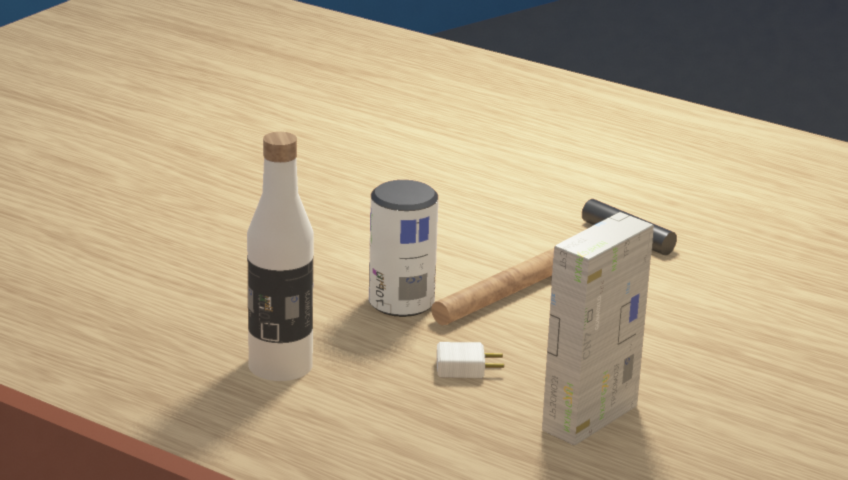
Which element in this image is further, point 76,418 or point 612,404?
point 612,404

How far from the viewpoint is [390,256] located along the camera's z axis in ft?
6.23

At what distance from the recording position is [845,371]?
1.86 meters

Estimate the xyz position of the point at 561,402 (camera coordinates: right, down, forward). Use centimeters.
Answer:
(12.0, 14.2, 172.1)

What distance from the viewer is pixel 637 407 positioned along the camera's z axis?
179.0 centimetres

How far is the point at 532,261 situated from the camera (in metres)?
1.99

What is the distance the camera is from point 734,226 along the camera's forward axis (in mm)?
2138

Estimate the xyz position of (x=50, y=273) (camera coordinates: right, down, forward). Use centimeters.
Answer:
(-37.9, 3.4, 199.0)

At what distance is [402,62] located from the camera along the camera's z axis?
2.55 metres

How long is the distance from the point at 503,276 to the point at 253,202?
0.34 metres

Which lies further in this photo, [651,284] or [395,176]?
[395,176]

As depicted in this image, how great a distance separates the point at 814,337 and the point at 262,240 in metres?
0.56

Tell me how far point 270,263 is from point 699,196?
635mm

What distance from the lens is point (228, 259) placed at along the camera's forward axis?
203.0 cm

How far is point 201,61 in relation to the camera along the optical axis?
99.58 inches

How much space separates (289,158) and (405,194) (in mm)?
195

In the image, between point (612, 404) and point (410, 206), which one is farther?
point (410, 206)

